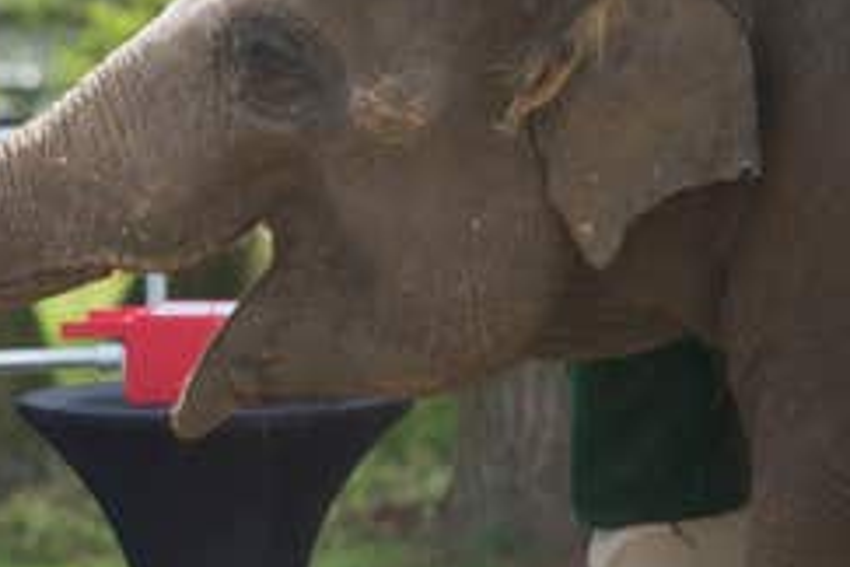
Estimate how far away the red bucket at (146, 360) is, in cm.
1590.6
